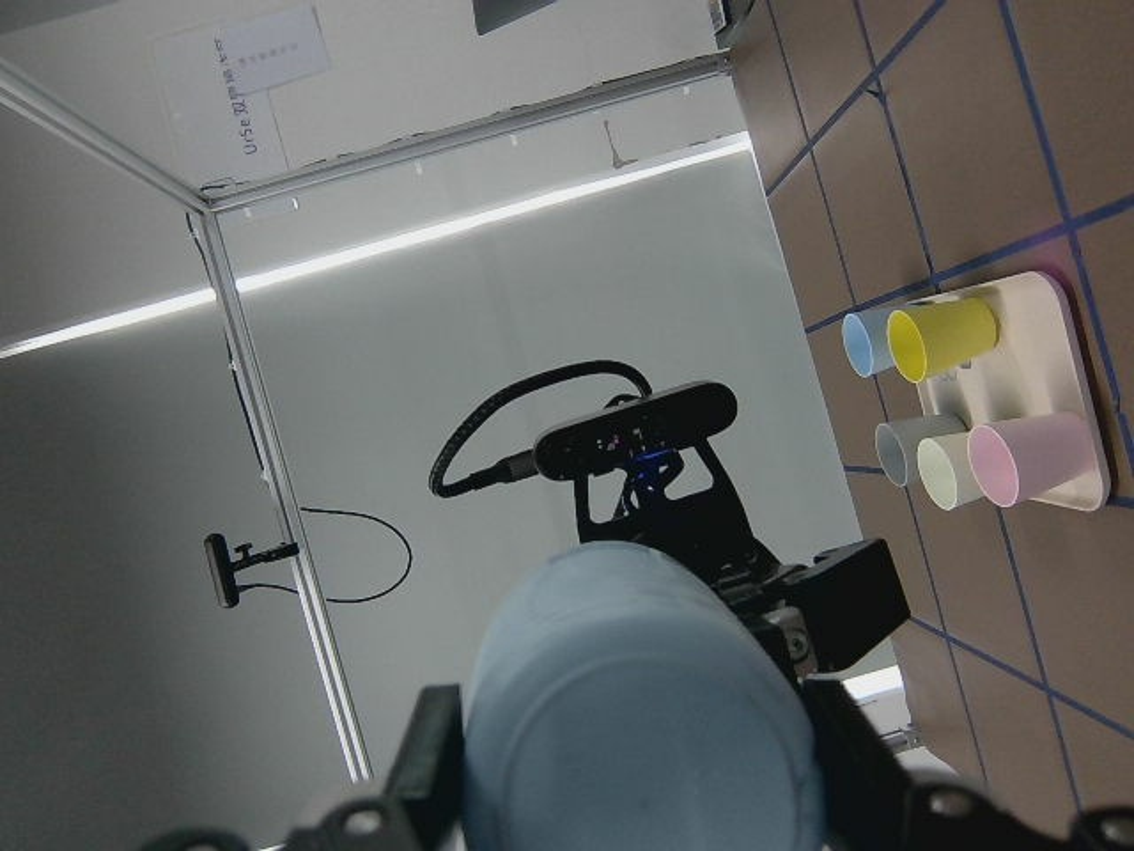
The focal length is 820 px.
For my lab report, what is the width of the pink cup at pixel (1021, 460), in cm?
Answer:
Looks like 6.5 cm.
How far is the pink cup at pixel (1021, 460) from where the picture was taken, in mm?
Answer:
About 699 mm from the camera.
